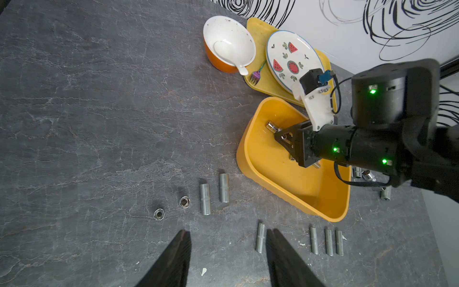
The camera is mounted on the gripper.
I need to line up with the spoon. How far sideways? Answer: 9 mm to the left
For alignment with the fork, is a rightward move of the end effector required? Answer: yes
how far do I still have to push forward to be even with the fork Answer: approx. 365 mm
